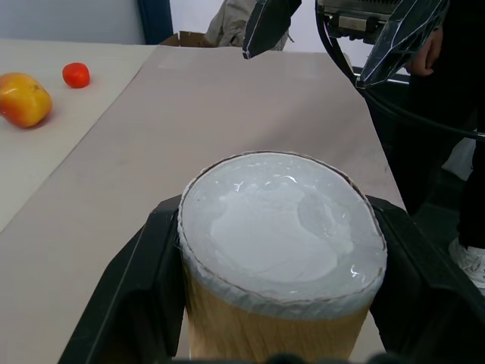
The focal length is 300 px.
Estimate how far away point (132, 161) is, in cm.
36.0
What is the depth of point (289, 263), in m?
0.063
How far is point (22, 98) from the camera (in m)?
0.383
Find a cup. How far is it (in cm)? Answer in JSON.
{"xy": [280, 227], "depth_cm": 6.8}
